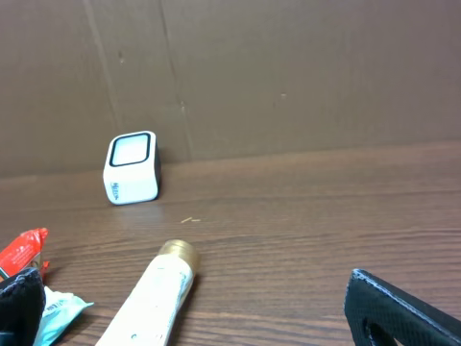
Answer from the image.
Query: Which horizontal side of the robot's hand does the white barcode scanner occupy in the photo?
[A] right [B] left
Result: B
Query: Given the fingertips' 0.2 m straight-line range, does the gold cap @ (178, 248) lie in range?
[A] No [B] Yes
Result: A
Query: Would translating the tube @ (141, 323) in the image's +x direction increase its horizontal distance from the gripper?
[A] No [B] Yes
Result: A
Query: If the tube is the reference, is the white barcode scanner farther from the camera or closer?
[A] farther [B] closer
Result: A
Query: For the white barcode scanner to reach the tube, which vertical direction in the image does it need to move?
[A] down [B] up
Result: A
